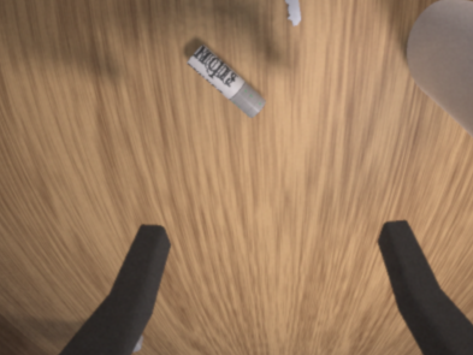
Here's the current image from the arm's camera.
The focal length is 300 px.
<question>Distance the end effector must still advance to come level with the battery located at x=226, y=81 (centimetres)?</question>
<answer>9.0 centimetres or so.</answer>
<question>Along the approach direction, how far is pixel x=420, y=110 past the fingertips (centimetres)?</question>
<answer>Pixel x=420, y=110: 10.4 centimetres.</answer>
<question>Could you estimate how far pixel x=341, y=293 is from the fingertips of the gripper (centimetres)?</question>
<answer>Around 24.9 centimetres to pixel x=341, y=293.</answer>
